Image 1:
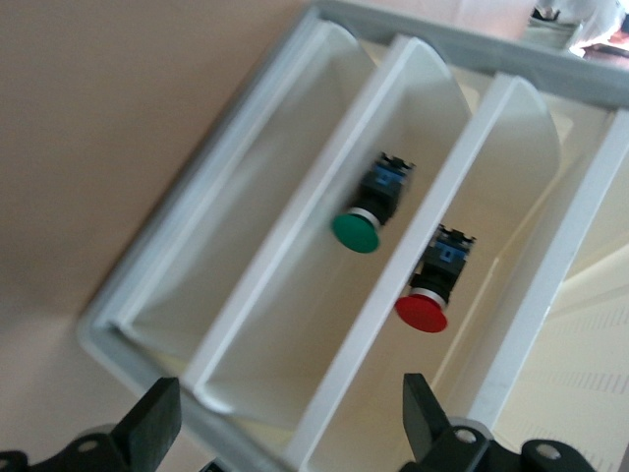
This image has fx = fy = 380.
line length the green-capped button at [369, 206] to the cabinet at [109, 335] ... 19 centimetres
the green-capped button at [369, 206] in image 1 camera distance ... 28 centimetres
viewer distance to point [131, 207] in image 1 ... 23 centimetres
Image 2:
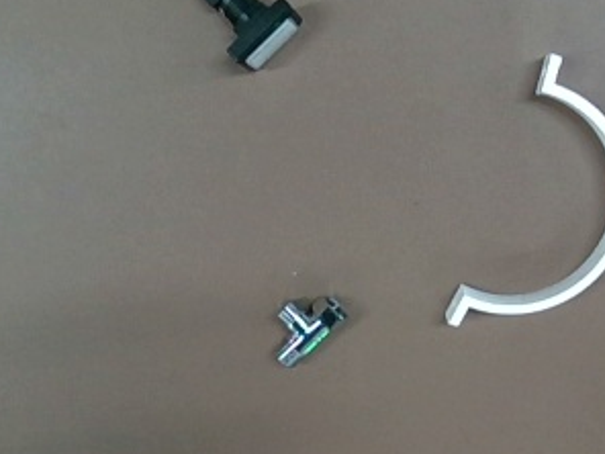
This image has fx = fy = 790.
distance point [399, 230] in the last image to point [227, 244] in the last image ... 12 centimetres
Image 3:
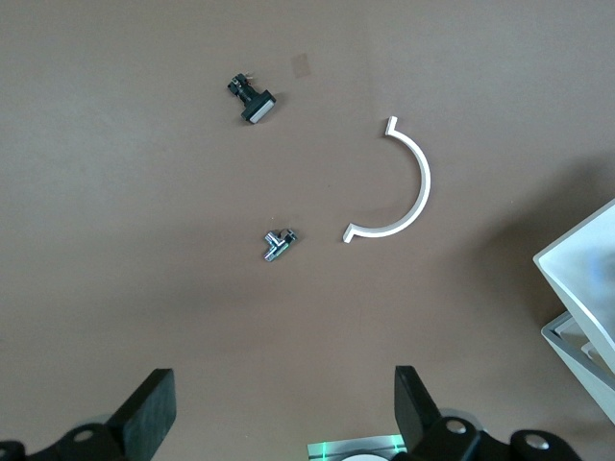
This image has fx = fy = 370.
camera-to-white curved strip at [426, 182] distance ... 54 centimetres
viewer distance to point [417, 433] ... 12 centimetres
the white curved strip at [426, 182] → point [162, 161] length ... 39 centimetres
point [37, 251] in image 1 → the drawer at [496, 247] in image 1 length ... 42 centimetres
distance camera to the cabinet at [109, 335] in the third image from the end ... 23 centimetres
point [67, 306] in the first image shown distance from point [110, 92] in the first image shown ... 13 centimetres
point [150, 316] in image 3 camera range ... 62 centimetres
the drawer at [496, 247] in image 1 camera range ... 43 centimetres
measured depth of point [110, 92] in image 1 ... 19 centimetres
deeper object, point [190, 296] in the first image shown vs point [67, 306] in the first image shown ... Point [190, 296] in the first image shown
